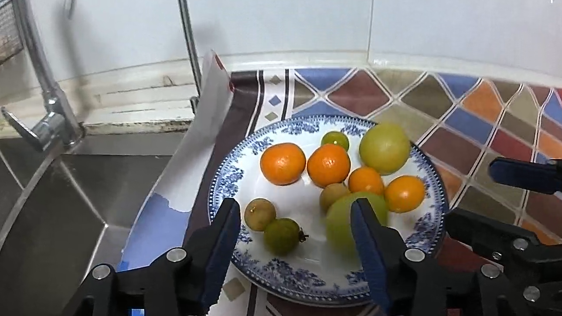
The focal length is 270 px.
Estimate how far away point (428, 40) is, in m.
0.355
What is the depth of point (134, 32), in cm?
34.1
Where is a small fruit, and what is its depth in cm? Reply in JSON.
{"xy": [282, 163], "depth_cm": 23.7}
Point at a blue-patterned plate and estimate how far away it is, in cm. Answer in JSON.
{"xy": [311, 275], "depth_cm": 17.5}
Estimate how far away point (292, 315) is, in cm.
15.9
